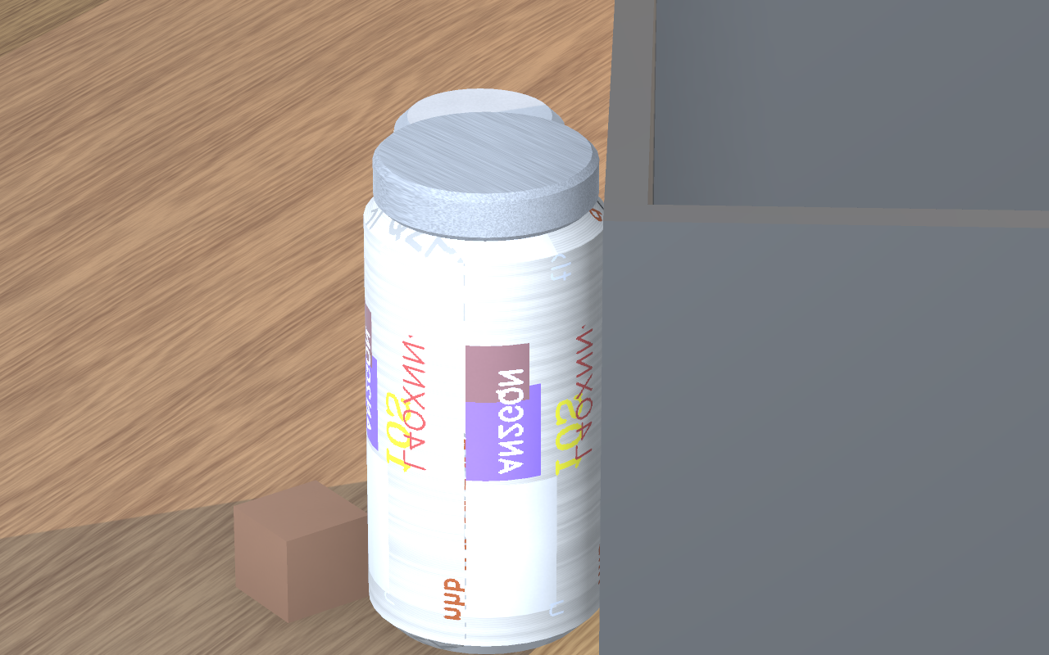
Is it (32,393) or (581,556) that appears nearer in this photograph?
(581,556)

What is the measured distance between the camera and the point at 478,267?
136.2cm

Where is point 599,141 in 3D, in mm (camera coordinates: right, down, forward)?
(28, -71, 1791)

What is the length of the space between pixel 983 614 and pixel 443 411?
0.230m

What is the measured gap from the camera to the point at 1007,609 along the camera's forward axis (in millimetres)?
1209

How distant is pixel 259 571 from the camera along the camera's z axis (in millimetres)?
1447

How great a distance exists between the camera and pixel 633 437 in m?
1.192

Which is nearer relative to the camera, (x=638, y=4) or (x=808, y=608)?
(x=808, y=608)

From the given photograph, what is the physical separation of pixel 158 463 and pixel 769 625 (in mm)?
376

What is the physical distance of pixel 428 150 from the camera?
138.7 cm

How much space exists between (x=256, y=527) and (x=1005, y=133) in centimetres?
26.2

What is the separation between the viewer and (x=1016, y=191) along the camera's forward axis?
1.473 metres

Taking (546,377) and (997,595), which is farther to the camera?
(546,377)

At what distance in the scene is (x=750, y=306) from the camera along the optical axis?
3.857ft

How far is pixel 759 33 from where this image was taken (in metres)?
1.454

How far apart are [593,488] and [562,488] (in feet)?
0.053

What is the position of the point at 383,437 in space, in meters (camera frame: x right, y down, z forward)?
(-0.042, 0.033, 1.403)

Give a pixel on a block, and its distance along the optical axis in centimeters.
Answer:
(301, 551), 143.4 centimeters
